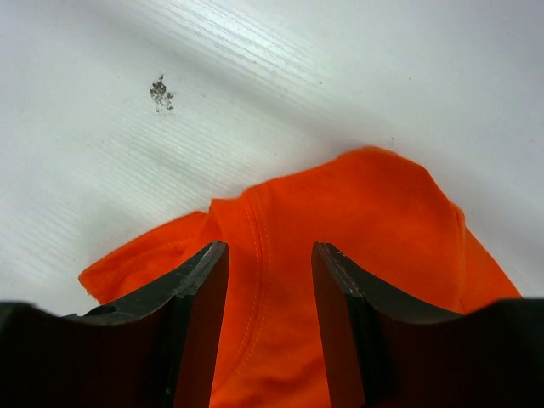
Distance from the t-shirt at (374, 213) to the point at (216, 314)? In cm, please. 10.0 cm
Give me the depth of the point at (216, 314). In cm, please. 12.4 cm
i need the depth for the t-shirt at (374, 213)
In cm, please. 18.0 cm
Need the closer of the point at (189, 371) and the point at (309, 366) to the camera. the point at (189, 371)
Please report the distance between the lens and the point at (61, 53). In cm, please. 20.6 cm
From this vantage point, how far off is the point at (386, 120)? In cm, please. 19.8 cm
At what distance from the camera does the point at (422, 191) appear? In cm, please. 18.2 cm
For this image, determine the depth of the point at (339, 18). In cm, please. 19.4 cm
